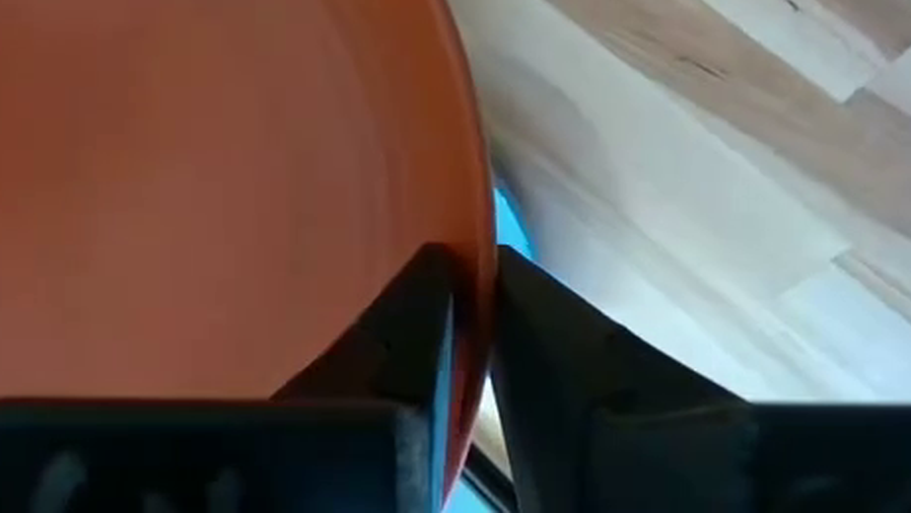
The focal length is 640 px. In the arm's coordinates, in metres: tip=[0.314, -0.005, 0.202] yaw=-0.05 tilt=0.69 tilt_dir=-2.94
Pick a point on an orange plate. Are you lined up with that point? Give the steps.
Orange plate: pixel (133, 145)
Spot straight below the gripper: (772, 8)
Offset right in the picture ≈ -0.070 m
Offset up in the picture ≈ 0.012 m (as if seen from straight overhead; perspective puts the point's pixel below the landing spot)
Picture right, in the arm's axes = (cos(yaw), sin(yaw)) = (cos(-0.05), sin(-0.05)) = (0.999, -0.050)
Picture up, in the arm's axes = (-sin(yaw), cos(yaw)) = (0.050, 0.999)
Move = offset right × picture right + offset up × picture up = -0.070 × (0.999, -0.050) + 0.012 × (0.050, 0.999) = (-0.069, 0.015) m
New position = tip + move = (0.314, -0.005) + (-0.069, 0.015) = (0.245, 0.010) m
Distance to move = √((-0.069)² + 0.015²) = 0.071 m
Lined up (within 0.02 m)? 0.071 ≥ 0.02, so no
